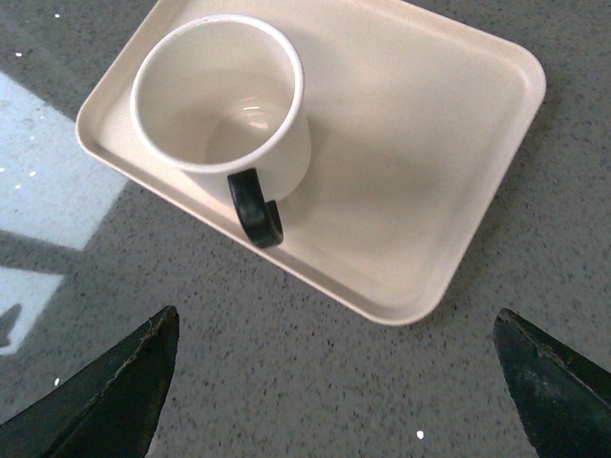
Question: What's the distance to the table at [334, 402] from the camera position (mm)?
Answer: 237mm

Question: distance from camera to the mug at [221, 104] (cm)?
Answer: 27.5cm

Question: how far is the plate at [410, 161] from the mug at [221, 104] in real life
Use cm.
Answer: 14.2cm

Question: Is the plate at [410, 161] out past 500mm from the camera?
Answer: No

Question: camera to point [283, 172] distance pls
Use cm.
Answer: 22.1cm

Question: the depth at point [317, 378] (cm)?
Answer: 24.1cm

